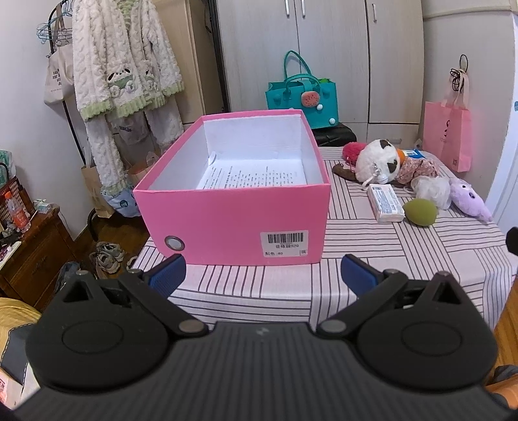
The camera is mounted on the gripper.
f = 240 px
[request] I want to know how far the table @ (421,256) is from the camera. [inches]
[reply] 10.4
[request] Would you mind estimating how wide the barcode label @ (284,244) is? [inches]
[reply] 2.0
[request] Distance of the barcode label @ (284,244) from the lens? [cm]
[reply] 25.9
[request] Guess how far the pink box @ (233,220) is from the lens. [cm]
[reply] 24.3
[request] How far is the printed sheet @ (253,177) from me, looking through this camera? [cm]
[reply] 45.6
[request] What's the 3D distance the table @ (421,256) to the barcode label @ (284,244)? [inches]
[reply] 7.4
